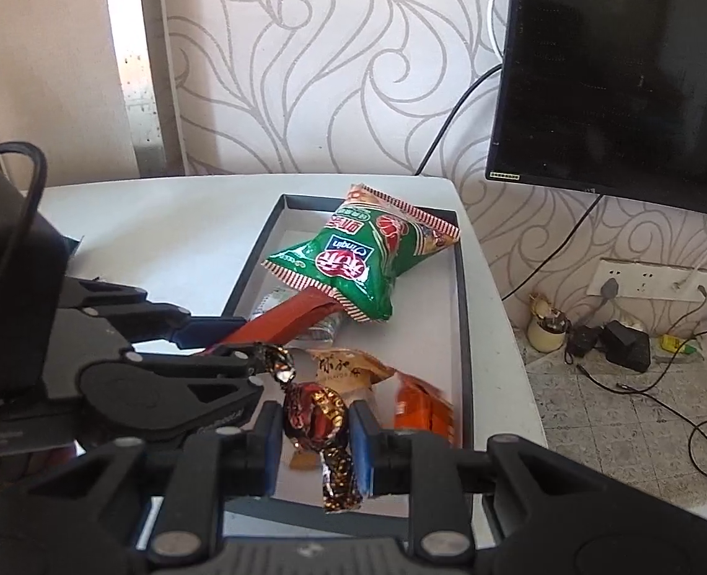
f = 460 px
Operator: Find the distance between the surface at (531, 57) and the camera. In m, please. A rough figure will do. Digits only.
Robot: 0.48
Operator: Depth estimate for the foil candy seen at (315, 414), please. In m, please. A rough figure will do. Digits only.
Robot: 0.14
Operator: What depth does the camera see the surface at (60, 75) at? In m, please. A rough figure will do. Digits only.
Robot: 0.52
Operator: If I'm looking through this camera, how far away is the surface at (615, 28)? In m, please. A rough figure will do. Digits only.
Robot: 0.44
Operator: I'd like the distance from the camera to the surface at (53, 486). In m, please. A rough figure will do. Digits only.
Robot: 0.06
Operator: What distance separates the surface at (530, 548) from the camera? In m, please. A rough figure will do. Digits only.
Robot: 0.05
